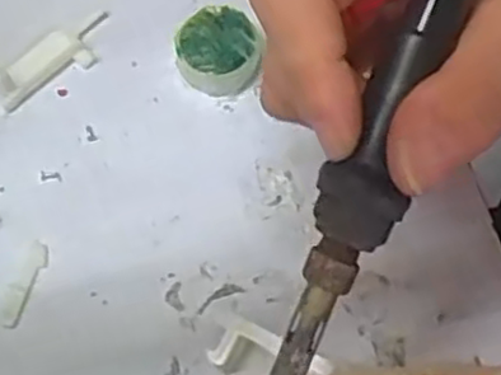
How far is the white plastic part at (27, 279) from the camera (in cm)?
29.3
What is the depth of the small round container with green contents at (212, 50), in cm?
33.4
